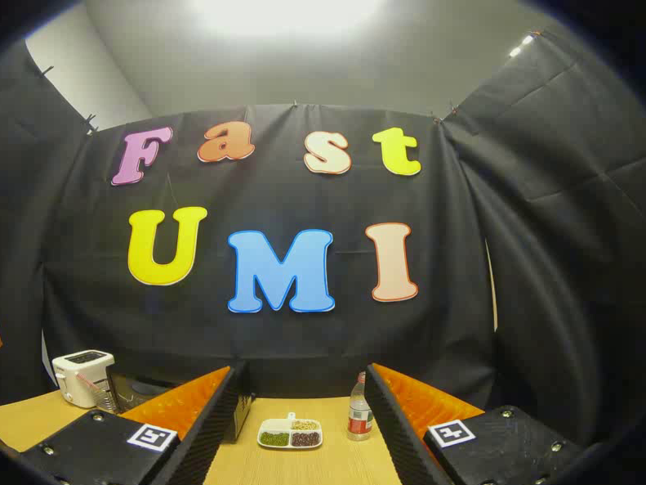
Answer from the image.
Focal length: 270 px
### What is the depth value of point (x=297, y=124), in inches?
39.9in

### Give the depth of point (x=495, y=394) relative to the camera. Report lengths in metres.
0.664m

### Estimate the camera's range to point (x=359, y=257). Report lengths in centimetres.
84.0cm

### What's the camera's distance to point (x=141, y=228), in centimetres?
78.6cm

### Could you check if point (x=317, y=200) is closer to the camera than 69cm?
no

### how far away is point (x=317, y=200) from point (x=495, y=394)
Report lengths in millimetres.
1077mm

